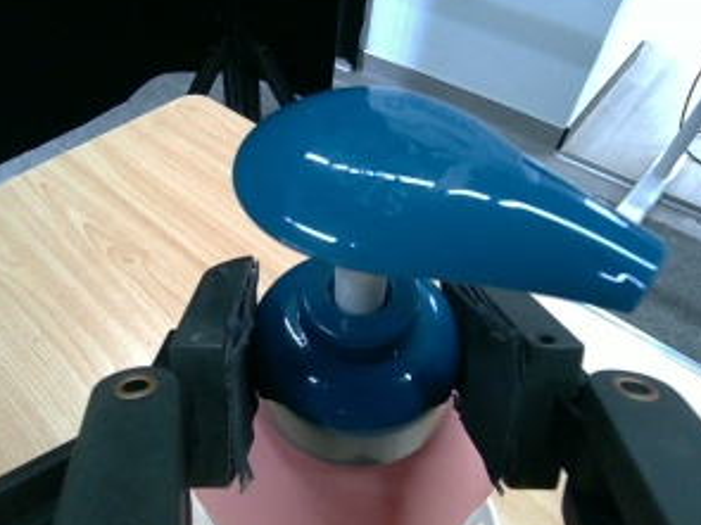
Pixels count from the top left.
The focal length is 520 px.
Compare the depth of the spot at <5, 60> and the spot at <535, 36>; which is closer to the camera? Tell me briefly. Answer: The spot at <5, 60> is nearer.
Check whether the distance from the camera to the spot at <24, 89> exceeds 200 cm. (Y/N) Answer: N.
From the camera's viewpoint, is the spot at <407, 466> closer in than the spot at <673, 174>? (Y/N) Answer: Y.
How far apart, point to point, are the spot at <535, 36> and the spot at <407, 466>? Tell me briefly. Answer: I get 162.5 cm.
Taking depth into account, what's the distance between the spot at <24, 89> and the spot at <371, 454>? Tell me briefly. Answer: Just about 111.9 cm.
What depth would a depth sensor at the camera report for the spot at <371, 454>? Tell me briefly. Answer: Depth: 8.5 cm.
